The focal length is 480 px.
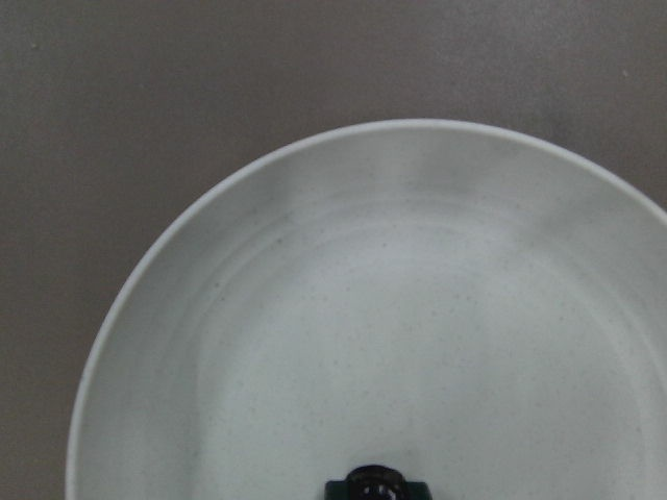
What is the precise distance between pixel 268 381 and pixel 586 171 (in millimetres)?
120

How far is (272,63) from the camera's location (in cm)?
18.1

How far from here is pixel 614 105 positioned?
0.556ft

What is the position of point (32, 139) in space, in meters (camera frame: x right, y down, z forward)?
(-0.116, -0.042, 0.184)

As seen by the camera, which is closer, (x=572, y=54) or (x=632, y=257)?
(x=632, y=257)

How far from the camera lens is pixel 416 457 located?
0.519 feet

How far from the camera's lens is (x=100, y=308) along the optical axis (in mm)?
173

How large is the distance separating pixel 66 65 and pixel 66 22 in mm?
18

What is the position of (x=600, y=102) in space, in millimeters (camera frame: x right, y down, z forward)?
(94, -52, 170)

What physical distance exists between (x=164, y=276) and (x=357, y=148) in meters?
0.07

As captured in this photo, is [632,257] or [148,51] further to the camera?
[148,51]

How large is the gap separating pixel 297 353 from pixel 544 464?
0.09 metres

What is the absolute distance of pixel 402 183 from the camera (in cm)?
15.7

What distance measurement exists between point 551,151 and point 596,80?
0.174ft

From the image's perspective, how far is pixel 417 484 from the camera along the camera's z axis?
0.15m

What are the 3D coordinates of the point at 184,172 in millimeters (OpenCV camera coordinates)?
(-55, -28, 178)

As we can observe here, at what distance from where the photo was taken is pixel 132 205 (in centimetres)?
17.8

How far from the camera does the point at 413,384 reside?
0.531ft

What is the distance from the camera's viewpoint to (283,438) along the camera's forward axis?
6.40 inches

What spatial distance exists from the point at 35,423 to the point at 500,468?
160 millimetres

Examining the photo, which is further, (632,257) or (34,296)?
(34,296)
